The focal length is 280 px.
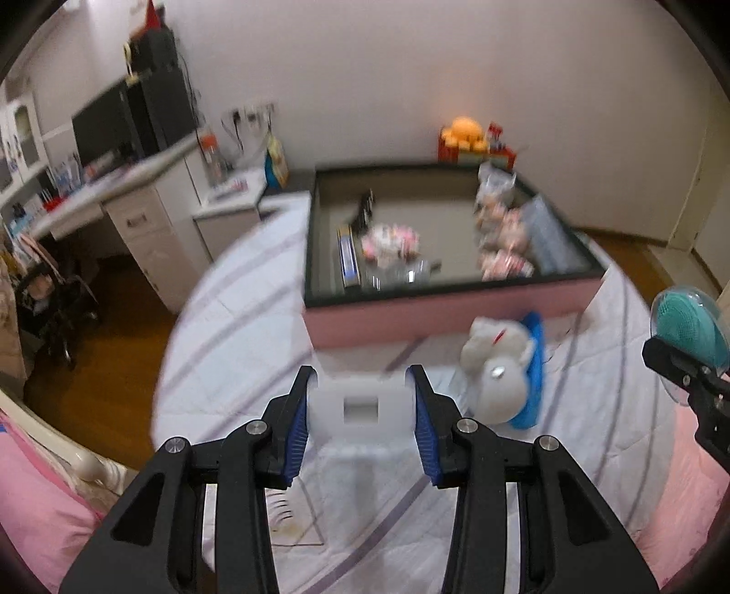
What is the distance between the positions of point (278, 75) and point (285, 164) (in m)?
0.440

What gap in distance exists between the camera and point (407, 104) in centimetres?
102.8

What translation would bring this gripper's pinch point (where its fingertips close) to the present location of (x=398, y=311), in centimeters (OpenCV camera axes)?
(2.8, -2.7, 6.7)

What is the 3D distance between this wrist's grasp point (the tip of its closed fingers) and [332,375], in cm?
7.9

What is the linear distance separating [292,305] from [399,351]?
10.5 centimetres

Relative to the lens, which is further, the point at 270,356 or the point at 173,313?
the point at 173,313

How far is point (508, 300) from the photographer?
0.655ft

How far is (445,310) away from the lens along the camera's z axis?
0.656ft

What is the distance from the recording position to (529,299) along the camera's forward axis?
0.201m

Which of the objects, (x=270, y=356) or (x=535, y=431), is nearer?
(x=535, y=431)

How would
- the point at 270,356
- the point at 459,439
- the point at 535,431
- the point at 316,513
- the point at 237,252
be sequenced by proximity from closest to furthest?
1. the point at 459,439
2. the point at 316,513
3. the point at 535,431
4. the point at 270,356
5. the point at 237,252

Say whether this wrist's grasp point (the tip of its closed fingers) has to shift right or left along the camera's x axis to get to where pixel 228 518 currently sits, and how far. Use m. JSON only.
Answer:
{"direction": "left", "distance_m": 0.028}

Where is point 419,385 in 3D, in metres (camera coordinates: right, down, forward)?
(0.023, 0.032, 0.103)

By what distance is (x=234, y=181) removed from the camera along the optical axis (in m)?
1.131

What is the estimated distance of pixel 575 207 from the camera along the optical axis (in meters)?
1.372

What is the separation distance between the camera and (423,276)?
0.239 meters

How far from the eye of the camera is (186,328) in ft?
0.788

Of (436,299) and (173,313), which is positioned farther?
(173,313)

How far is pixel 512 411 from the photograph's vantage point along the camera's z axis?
14.9 centimetres

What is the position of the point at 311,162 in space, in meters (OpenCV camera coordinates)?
(-0.224, -0.667, 1.231)

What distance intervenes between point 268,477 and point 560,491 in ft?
0.253

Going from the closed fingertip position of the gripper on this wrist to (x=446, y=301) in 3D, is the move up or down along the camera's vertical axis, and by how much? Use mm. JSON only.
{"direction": "up", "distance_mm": 34}

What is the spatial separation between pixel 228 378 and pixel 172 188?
3.287 feet

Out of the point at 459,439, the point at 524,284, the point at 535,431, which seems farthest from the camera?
the point at 524,284

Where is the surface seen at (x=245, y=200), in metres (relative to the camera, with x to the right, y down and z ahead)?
(-0.446, -0.396, 1.003)

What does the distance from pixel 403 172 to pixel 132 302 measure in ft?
5.585

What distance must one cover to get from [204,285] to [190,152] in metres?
1.040
